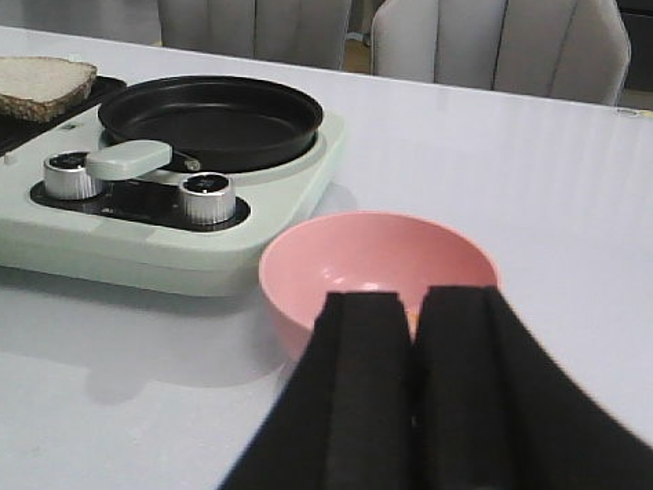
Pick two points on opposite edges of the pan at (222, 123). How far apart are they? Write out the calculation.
Real size ≈ 15.3 cm
Edge pixels: (102, 124), (318, 124)
Apparent size = 318 - 102 = 216 px
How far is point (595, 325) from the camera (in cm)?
44.5
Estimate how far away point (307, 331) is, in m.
0.32
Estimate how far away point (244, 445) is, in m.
0.33
